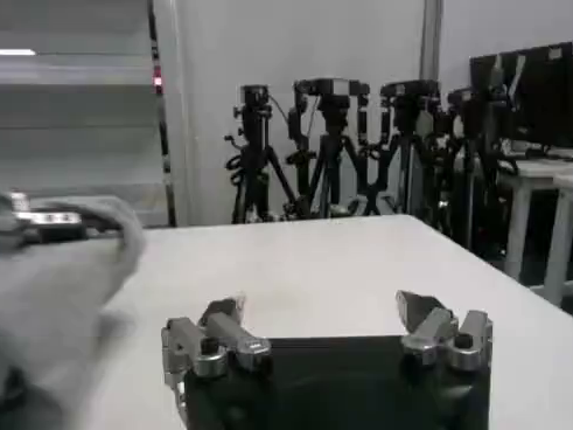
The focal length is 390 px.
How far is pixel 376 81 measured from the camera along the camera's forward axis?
1.714m

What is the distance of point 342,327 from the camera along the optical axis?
0.367 meters

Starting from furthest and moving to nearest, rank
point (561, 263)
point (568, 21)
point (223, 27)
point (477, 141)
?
point (568, 21)
point (223, 27)
point (477, 141)
point (561, 263)

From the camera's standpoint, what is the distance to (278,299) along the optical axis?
429mm

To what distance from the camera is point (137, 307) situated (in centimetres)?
42.5

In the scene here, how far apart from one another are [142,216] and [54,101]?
23.84 inches

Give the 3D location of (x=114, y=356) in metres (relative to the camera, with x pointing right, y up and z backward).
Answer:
(-0.146, -0.121, -0.338)

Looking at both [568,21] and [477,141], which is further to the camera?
[568,21]

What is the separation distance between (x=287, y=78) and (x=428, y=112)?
2.051 feet

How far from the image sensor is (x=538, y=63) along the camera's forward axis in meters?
1.315

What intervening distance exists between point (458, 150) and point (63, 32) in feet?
4.544

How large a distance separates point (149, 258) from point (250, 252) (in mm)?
142

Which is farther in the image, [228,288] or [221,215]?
[221,215]

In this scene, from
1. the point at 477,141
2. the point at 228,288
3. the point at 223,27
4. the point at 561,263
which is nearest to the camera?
the point at 228,288

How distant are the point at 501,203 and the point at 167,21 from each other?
1299mm

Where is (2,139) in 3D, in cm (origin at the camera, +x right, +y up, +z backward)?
(-90.8, 24.1, -130.6)

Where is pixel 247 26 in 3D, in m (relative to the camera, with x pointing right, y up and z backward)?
(-0.149, 0.744, -1.552)

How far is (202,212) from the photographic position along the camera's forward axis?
165.5cm

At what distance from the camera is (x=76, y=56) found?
1.328 metres

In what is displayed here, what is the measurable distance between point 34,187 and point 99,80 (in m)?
0.572

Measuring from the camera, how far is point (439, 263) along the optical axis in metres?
0.504

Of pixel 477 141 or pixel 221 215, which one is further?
pixel 221 215

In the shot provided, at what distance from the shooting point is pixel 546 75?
4.212 ft
